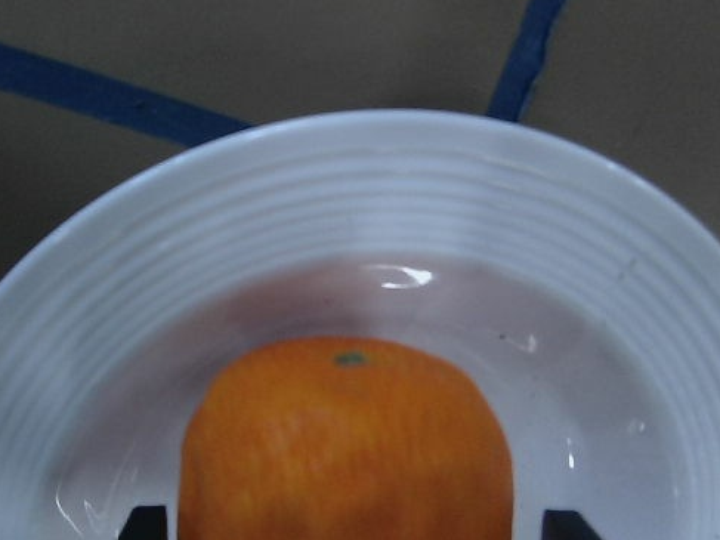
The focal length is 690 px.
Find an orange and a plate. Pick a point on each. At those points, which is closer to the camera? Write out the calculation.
Orange: pixel (345, 522), depth ~ 12.7 cm
Plate: pixel (484, 241), depth ~ 15.3 cm
Compare the depths: 12.7 < 15.3
Closer to the camera: orange
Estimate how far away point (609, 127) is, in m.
0.18
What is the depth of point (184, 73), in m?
0.17
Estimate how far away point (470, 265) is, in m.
0.16
